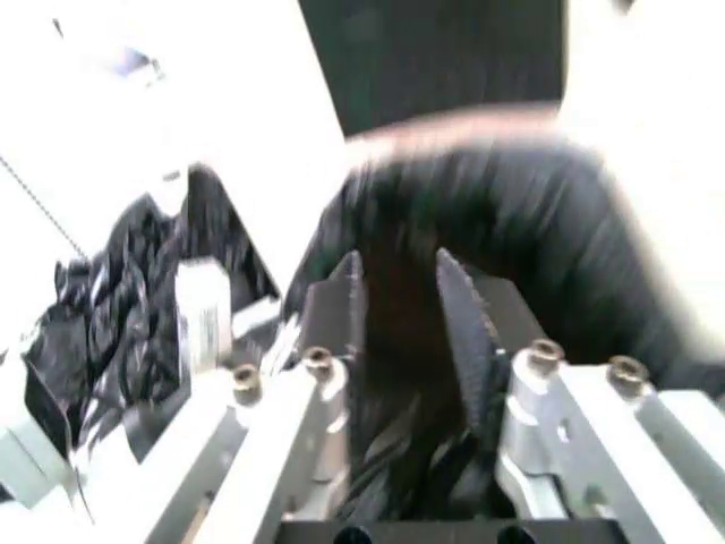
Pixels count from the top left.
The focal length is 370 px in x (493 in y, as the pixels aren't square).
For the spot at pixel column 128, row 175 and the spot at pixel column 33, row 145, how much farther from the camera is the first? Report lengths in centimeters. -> 18.3 centimeters
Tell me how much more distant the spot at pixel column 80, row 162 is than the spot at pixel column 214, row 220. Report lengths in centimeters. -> 19.0 centimeters
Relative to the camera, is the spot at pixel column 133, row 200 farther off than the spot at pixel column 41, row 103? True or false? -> true
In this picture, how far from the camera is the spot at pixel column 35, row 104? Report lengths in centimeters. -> 103.1 centimeters
